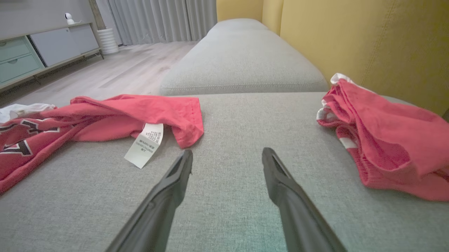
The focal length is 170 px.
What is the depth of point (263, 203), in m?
0.154
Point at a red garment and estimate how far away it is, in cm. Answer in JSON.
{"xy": [92, 120], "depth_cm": 23.5}
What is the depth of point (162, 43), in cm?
331.4
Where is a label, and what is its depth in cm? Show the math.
Pixel: (148, 139)
Edge pixels: (133, 163), (159, 124)
Apparent span = √((159 − 133)² + (163 − 124)²) = 47 px
True span ≈ 5.6 cm
Depth = focal length × true span ÷ apparent span = 170 × 5.6 ÷ 47 = 20.3 cm
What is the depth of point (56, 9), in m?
2.047
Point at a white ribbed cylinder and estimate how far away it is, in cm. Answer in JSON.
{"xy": [109, 46], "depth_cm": 272.2}
